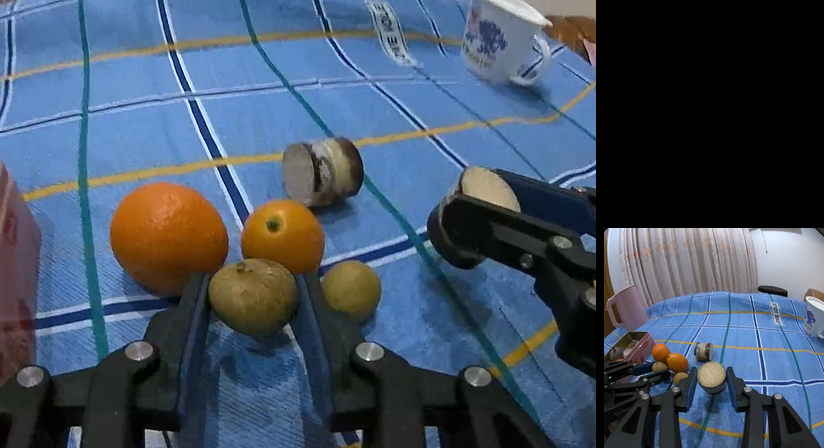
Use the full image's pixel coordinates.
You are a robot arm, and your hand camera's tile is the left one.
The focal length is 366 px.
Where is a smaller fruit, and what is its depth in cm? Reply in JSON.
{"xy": [351, 289], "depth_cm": 13.2}
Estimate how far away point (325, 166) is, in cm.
17.0
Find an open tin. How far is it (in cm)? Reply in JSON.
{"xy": [6, 230], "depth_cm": 12.5}
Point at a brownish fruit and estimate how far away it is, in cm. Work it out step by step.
Pixel: (253, 296)
Edges: (214, 311), (296, 283)
Size in the image = sqrt((296 - 214)**2 + (311 - 283)**2) = 87 px
Real size ~ 2.7 cm
Distance from the camera = focal length * real size / size in the image = 366 * 2.7 / 87 = 11.4 cm
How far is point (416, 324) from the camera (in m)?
0.140
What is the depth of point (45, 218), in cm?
17.2
